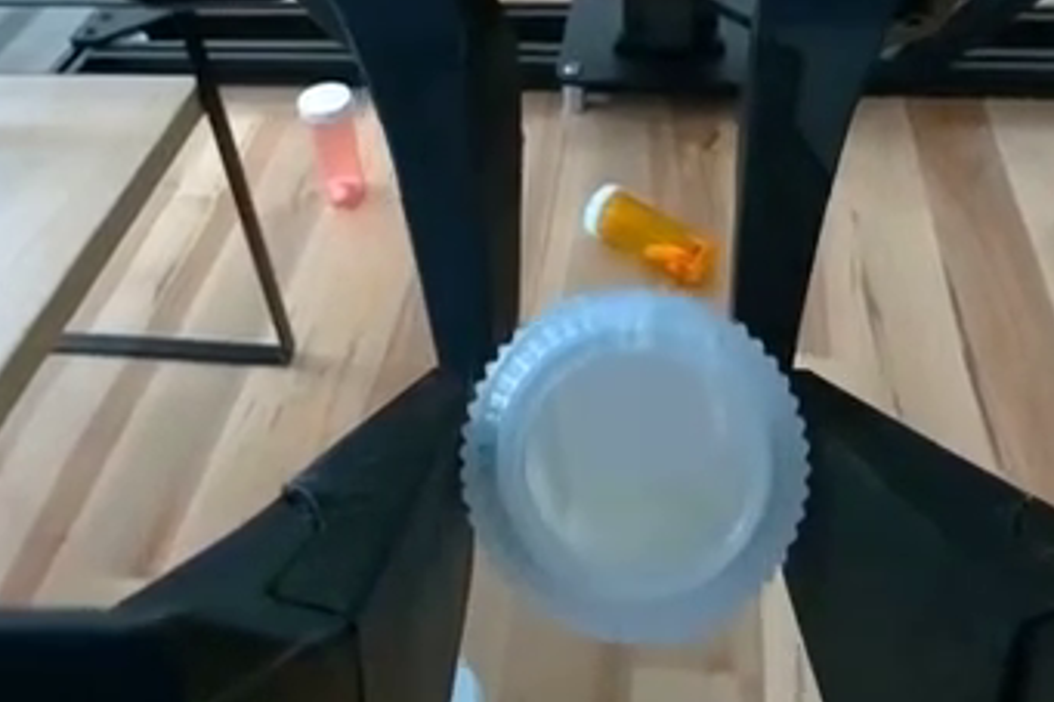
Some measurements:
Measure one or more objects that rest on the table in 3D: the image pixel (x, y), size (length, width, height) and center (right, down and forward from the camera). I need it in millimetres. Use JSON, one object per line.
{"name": "black metal bracket", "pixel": [208, 94], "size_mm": [124, 25, 147], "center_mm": [-162, -50, 418]}
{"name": "orange pill bottle", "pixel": [613, 214], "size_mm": [64, 22, 22], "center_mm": [59, -53, 481]}

